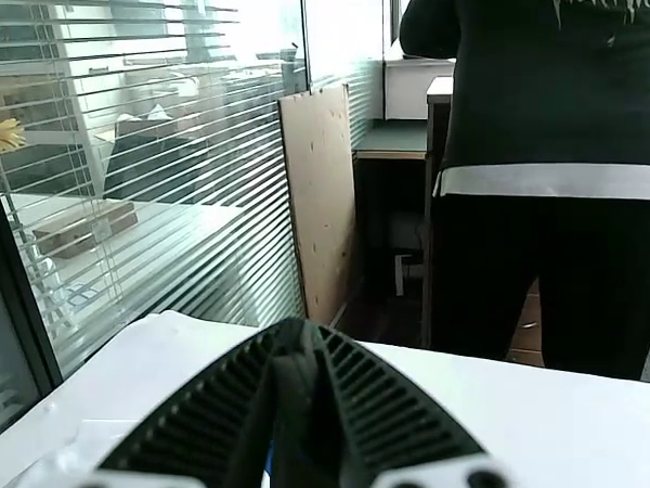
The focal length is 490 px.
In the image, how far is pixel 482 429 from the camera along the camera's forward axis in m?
0.502

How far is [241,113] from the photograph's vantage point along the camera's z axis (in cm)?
118.4

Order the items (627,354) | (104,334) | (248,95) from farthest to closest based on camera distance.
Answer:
(248,95), (627,354), (104,334)

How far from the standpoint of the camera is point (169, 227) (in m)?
0.949

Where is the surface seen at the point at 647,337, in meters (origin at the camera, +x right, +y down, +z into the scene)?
(0.632, 0.184, 0.954)

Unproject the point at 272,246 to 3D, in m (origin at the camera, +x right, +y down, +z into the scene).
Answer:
(-0.146, 0.008, 1.361)

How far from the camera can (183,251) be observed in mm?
991

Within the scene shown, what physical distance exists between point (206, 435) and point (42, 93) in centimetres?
73.4

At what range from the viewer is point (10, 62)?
0.629 meters

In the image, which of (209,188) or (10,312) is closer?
(10,312)

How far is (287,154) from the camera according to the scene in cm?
139.6

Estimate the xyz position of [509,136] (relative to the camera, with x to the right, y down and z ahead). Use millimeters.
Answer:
(329, -192, 875)

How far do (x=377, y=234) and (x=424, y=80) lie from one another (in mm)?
768

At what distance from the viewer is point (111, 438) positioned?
1.688ft

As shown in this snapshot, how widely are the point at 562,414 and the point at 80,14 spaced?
833 mm

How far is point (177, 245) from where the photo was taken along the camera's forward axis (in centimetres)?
97.1

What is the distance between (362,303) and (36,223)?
5.340 ft

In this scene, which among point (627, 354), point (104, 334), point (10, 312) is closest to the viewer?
point (10, 312)

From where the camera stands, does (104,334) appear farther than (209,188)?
No

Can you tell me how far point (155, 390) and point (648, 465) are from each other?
0.523 m

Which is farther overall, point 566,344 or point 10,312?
point 566,344

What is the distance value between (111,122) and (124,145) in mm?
44

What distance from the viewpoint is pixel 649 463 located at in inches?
17.83
